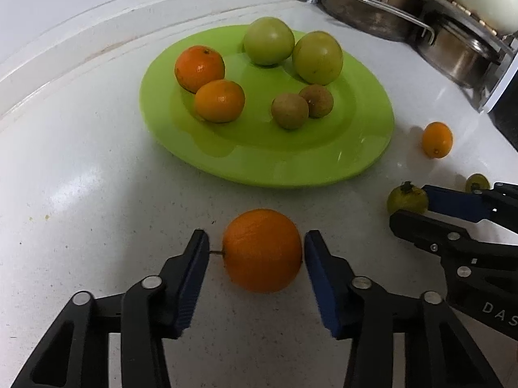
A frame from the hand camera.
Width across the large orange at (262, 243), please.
3.6 cm
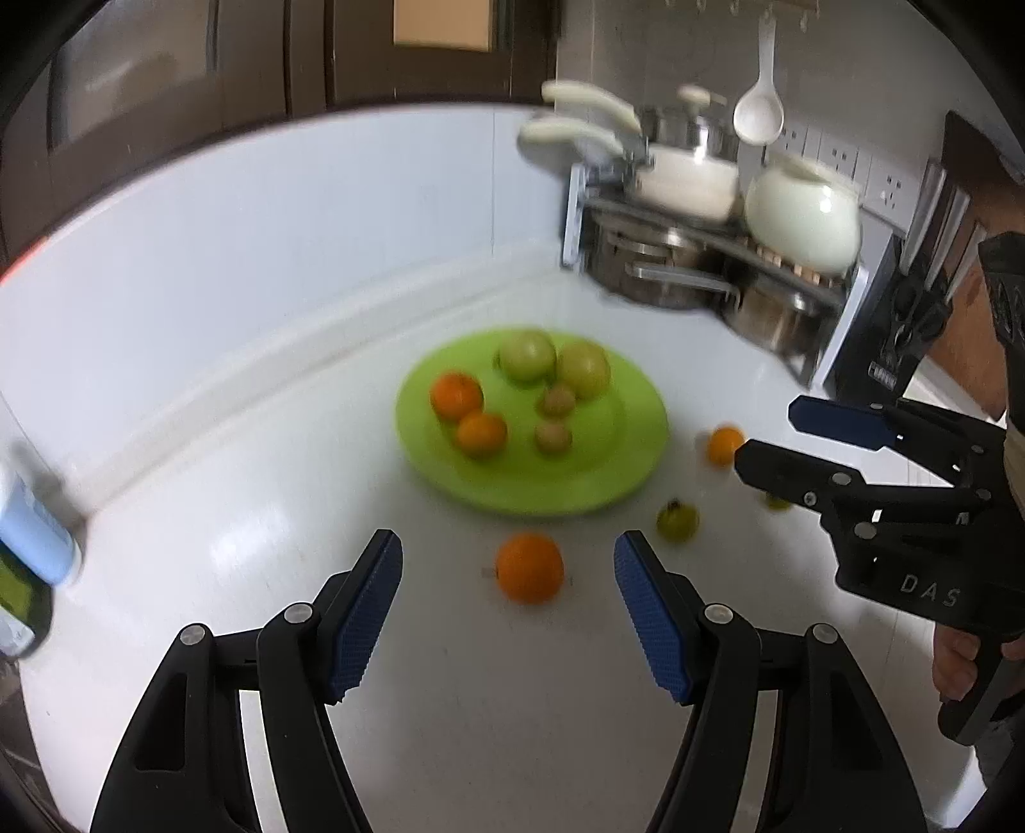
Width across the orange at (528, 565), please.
3.7 cm
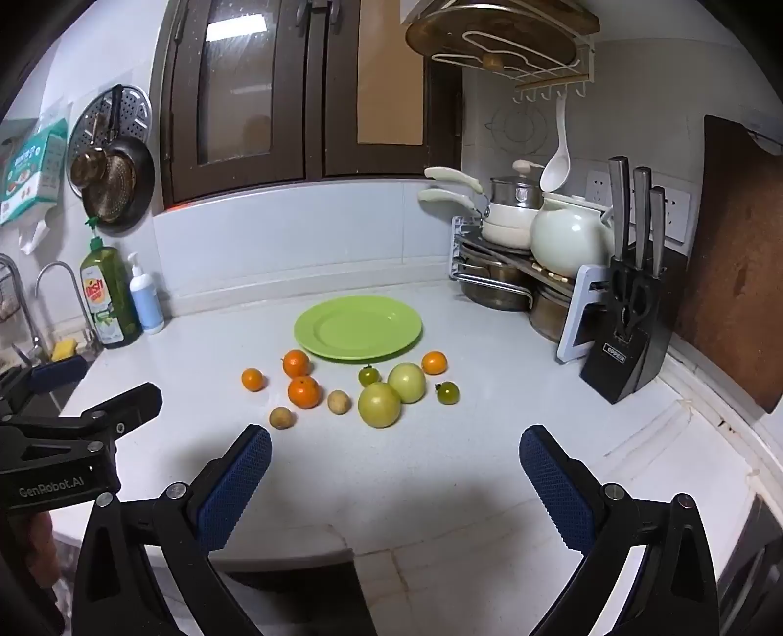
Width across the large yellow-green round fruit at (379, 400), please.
5.1 cm
